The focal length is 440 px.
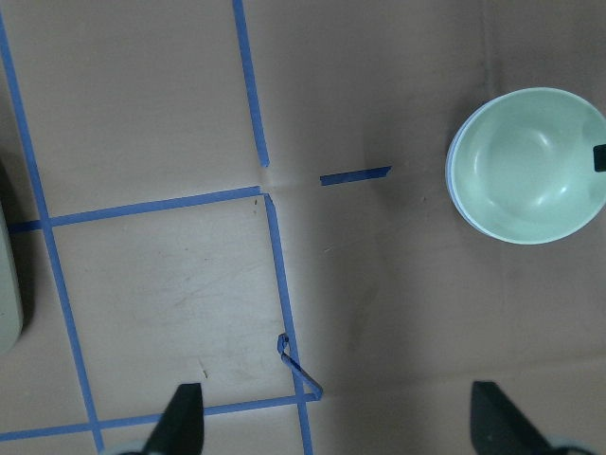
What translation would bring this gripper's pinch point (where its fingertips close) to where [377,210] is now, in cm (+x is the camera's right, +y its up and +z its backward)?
(6.2, 7.5, -30.2)

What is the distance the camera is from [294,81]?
44.2cm

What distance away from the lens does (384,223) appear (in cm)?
46.4

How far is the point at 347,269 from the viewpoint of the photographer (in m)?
0.472

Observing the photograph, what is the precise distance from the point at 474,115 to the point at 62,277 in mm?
451

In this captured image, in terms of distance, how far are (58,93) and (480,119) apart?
418 millimetres

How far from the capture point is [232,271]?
473mm

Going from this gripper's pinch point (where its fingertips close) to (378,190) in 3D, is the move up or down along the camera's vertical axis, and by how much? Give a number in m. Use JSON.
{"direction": "up", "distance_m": 0.097}

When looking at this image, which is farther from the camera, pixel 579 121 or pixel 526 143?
pixel 526 143

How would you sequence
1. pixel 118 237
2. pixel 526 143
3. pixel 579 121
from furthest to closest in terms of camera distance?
pixel 118 237, pixel 526 143, pixel 579 121

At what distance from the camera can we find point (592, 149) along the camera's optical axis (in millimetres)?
395

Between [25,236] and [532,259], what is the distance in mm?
545

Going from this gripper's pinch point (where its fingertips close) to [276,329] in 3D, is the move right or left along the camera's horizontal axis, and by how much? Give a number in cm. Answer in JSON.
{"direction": "left", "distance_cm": 4.6}

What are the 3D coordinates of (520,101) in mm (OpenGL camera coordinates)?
(194, 114, -397)

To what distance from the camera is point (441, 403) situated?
49.6 cm

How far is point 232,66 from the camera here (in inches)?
17.32

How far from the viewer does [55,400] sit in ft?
1.637

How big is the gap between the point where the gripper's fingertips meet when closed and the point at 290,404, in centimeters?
36.8

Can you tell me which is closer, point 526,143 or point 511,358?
point 526,143

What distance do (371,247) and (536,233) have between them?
15.8 cm

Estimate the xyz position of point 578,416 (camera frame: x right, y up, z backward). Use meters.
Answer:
(0.309, -0.217, -0.497)

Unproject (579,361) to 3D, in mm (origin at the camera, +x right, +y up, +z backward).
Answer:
(303, -150, -486)

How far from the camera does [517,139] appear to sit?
1.435 feet

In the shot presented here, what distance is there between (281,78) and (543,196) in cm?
29.0

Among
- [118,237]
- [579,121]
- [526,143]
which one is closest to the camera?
[579,121]

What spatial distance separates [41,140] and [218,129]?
185 mm

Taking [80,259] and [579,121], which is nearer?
[579,121]
